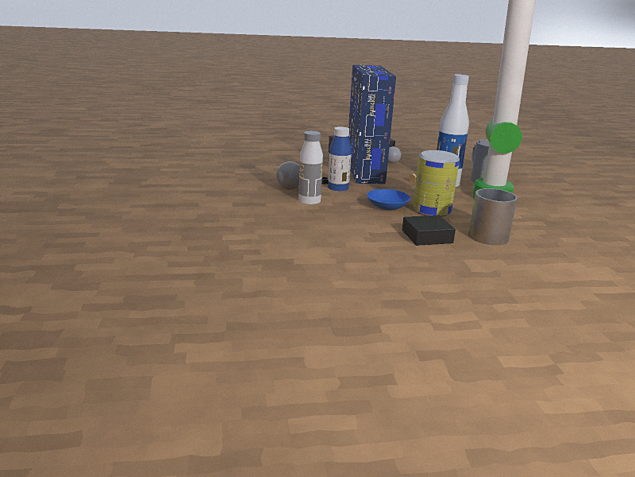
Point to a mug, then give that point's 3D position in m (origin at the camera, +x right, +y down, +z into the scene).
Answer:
(492, 216), at (0.287, -0.036, 0.893)

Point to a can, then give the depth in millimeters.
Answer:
(436,183), 988 millimeters

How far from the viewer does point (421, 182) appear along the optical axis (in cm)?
100.5

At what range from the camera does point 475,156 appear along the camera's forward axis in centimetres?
121.1

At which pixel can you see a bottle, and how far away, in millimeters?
(310, 169), 1025 millimeters

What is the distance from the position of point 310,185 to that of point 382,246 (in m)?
0.221

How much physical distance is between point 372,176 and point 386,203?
7.01 inches

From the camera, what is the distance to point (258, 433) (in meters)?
0.500

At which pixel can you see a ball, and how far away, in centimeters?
(288, 175), 109.2 centimeters

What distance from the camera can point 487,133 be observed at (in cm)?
107.7

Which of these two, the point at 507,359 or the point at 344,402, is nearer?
the point at 344,402

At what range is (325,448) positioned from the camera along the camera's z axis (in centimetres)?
48.6

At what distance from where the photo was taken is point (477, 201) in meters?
0.907

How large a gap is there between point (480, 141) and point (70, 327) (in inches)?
37.01

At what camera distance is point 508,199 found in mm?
930

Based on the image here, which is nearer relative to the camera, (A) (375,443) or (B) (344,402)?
(A) (375,443)

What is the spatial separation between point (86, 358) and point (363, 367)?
0.981 feet

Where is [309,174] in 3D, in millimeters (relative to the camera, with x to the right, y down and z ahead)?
(-16, -121, 1029)

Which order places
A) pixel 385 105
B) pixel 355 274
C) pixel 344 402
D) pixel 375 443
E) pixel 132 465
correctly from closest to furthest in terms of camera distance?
pixel 132 465, pixel 375 443, pixel 344 402, pixel 355 274, pixel 385 105

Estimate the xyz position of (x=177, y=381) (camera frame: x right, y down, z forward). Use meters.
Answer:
(-0.144, 0.147, 0.562)

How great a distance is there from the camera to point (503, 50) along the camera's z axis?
1.007 m
